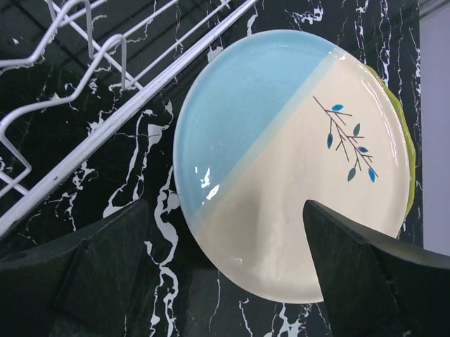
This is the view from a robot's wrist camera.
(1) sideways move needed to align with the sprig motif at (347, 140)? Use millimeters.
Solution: That's 103 millimeters to the right.
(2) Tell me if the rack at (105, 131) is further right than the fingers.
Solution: Nope.
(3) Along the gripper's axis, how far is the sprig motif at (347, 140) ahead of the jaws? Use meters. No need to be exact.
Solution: It's 0.09 meters.
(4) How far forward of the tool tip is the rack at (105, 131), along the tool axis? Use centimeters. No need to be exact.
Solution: Around 9 centimeters forward.
